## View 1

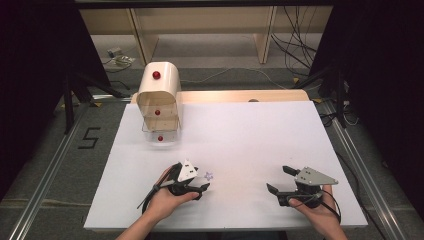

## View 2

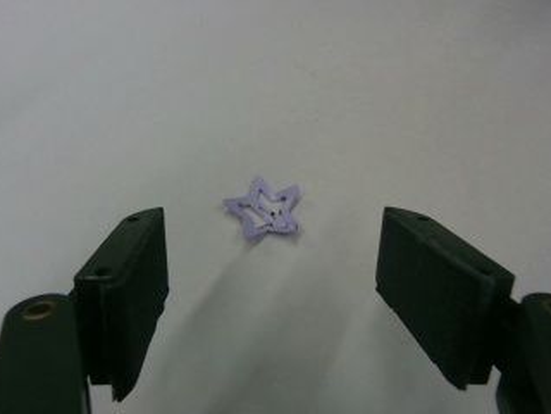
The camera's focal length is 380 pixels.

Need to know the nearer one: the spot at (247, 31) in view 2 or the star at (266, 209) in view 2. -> the star at (266, 209) in view 2
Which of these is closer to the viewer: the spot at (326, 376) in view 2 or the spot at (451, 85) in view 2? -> the spot at (326, 376) in view 2
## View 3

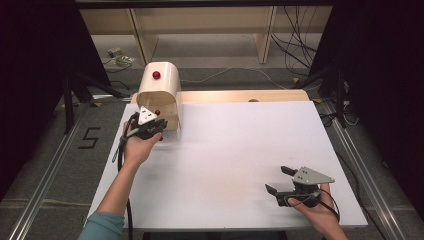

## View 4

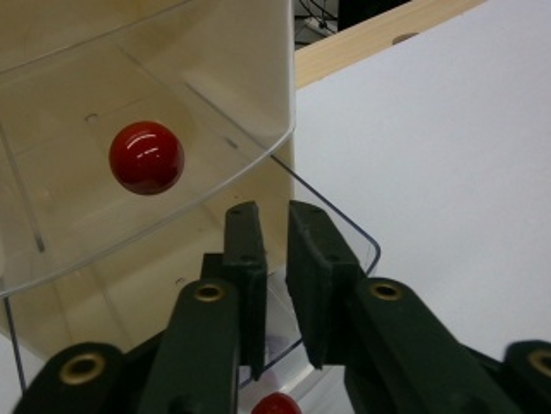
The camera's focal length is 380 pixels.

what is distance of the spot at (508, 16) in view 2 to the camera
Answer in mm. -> 213 mm
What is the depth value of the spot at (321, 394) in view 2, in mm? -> 112 mm
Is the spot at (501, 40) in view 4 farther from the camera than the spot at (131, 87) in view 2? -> yes
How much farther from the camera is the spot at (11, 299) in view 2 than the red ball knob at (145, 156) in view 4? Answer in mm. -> 42 mm
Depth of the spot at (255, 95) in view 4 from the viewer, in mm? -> 147 mm
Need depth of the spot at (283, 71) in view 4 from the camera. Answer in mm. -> 127 mm
